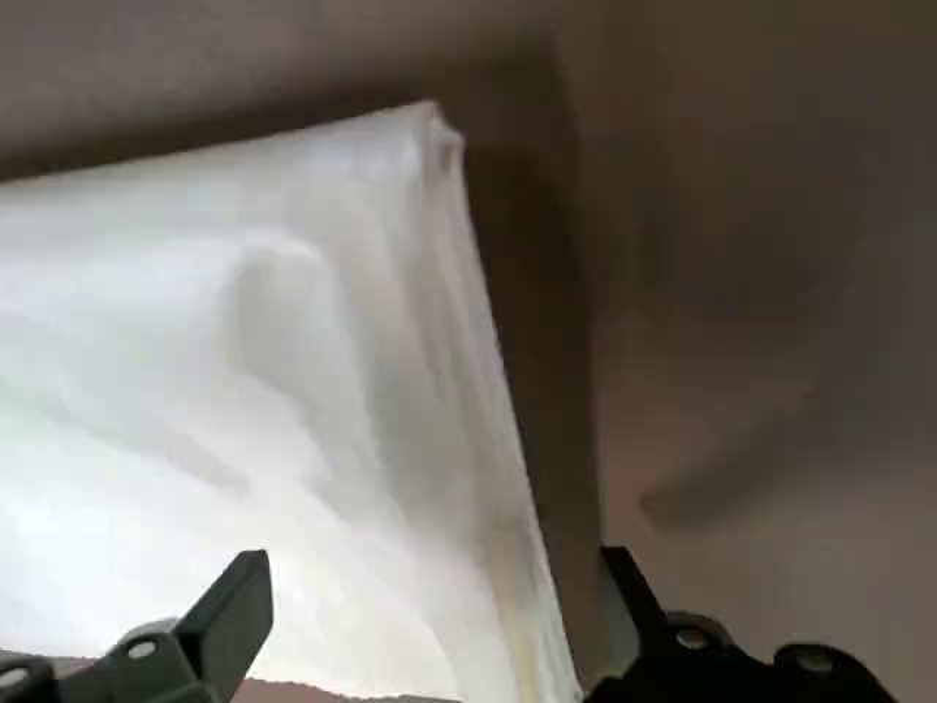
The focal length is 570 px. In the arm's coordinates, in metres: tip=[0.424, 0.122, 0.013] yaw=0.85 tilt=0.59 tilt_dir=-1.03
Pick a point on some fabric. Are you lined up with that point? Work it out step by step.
Fabric: pixel (249, 344)
Going straight down, the gripper lands at: (439, 552)
Gap right in the picture ≈ -0.039 m
Gap up in the picture ≈ 0.066 m
Picture right, in the arm's axes = (cos(yaw), sin(yaw)) = (cos(0.85), sin(0.85)) = (0.660, 0.751)
Picture up, in the arm's axes = (-sin(yaw), cos(yaw)) = (-0.751, 0.660)
Move = gap right × picture right + gap up × picture up = -0.039 × (0.660, 0.751) + 0.066 × (-0.751, 0.660) = (-0.075, 0.014) m
New position = tip + move = (0.424, 0.122) + (-0.075, 0.014) = (0.349, 0.136) m
Distance to move = √((-0.075)² + 0.014²) = 0.076 m
Lined up (within 0.02 m)? 0.076 ≥ 0.02, so no
